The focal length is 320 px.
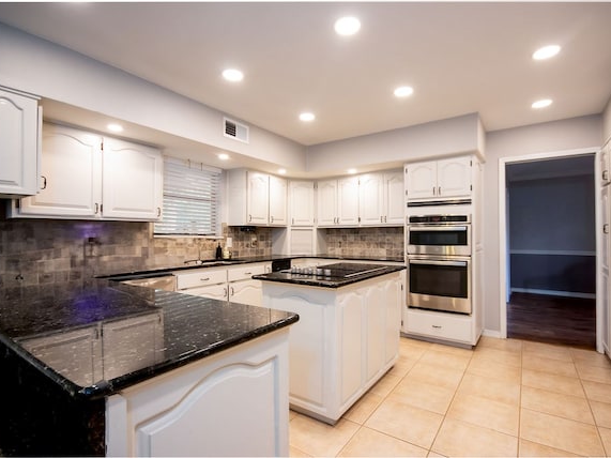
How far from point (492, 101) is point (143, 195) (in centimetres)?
341

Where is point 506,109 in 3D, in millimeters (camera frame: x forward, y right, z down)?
(3214, 2042, -1210)

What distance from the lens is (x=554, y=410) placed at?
2.22 meters

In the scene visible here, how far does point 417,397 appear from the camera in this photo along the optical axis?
241 centimetres

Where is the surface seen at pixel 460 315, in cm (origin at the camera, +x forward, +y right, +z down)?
(347, 170, 94)

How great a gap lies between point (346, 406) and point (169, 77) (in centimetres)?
278

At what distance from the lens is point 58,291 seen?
1.88 metres

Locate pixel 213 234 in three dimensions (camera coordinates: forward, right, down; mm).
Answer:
(4246, -1214, 77)

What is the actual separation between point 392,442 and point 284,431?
107 cm

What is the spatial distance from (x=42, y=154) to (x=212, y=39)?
1.54 metres

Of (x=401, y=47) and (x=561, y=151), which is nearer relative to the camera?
(x=401, y=47)

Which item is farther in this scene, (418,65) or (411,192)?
(411,192)

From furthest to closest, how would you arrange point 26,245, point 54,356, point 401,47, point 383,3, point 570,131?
point 570,131 → point 26,245 → point 401,47 → point 383,3 → point 54,356

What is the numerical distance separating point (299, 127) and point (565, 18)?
2.49 metres

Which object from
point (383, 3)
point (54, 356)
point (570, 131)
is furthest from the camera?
point (570, 131)

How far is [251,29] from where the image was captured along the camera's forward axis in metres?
1.97

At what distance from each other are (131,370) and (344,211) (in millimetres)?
4074

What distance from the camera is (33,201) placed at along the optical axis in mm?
2345

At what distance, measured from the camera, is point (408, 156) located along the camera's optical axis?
3725 mm

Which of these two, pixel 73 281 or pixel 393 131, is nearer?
pixel 73 281

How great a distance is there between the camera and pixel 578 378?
2.70 m

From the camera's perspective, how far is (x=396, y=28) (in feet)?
6.40

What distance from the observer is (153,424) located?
2.62 ft
